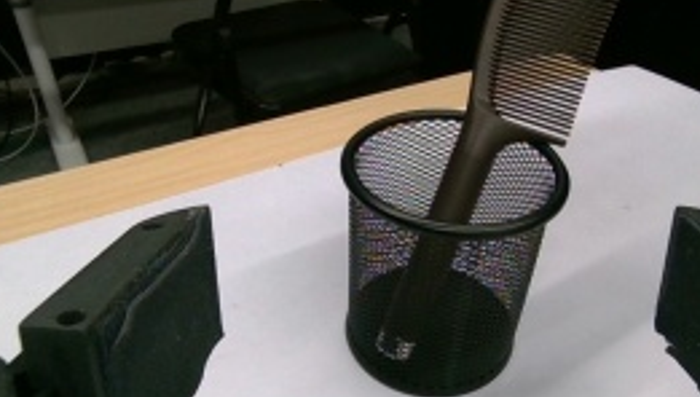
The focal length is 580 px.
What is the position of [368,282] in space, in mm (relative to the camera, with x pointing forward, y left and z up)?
(240, -8, -35)

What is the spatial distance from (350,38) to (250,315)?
38.46 inches

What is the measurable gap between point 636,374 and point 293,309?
0.172 meters

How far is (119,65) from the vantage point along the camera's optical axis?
2004 millimetres

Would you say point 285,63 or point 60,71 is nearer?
point 285,63

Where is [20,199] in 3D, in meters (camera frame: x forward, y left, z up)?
(0.408, 0.219, -0.002)

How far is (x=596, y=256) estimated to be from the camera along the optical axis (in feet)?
1.093

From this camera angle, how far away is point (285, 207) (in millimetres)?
370

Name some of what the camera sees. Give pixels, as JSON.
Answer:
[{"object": "cup", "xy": [505, 205]}]

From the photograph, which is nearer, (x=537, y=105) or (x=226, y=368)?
(x=537, y=105)

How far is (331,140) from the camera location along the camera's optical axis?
18.89 inches

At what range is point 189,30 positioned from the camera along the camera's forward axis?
1214mm

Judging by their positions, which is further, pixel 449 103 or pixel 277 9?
pixel 277 9

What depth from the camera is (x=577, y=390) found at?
0.256m

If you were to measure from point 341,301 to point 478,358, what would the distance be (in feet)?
0.278

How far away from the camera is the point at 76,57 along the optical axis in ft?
5.966

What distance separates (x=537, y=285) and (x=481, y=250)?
0.412ft

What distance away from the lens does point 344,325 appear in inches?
11.39
